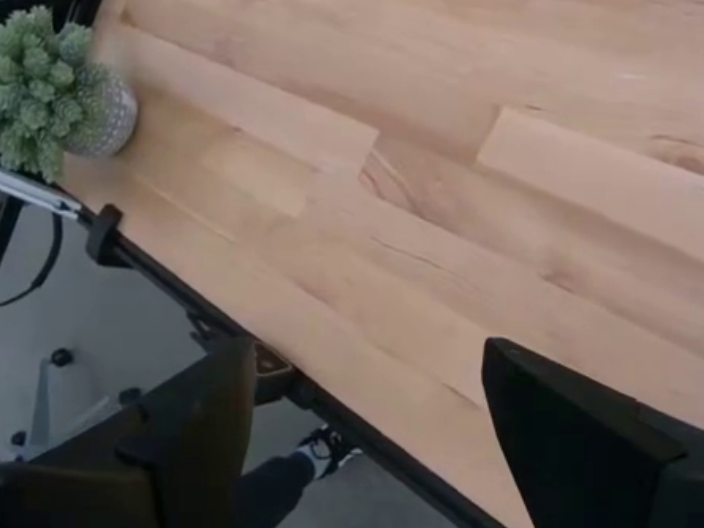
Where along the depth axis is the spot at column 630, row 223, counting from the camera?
Approx. 31.4 cm
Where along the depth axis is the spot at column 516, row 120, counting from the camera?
Approx. 35.1 cm
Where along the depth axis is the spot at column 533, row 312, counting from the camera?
Approx. 33.3 cm
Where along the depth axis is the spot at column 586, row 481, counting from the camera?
Approx. 7.3 cm
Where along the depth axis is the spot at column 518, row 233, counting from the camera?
Approx. 34.3 cm
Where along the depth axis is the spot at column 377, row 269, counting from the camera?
Approx. 38.7 cm
